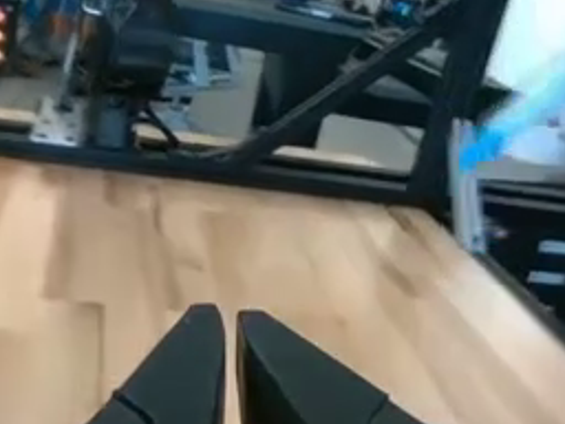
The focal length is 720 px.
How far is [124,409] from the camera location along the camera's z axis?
0.071 m

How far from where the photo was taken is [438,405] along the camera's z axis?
35.2 centimetres

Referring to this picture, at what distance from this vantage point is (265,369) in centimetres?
8.7

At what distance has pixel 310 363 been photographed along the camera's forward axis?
86 mm

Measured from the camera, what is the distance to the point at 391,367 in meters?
0.370

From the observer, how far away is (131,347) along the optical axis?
0.329 metres
